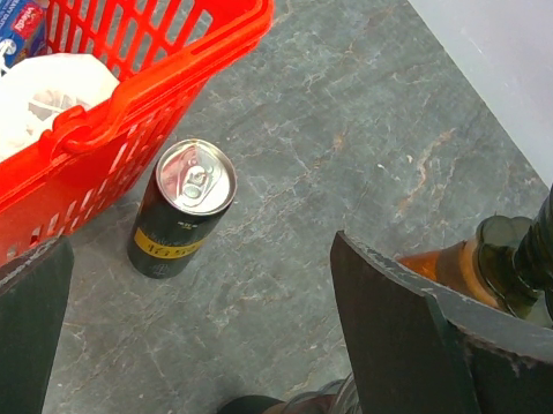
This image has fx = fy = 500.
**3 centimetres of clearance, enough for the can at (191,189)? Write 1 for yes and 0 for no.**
0

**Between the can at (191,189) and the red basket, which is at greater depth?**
The can

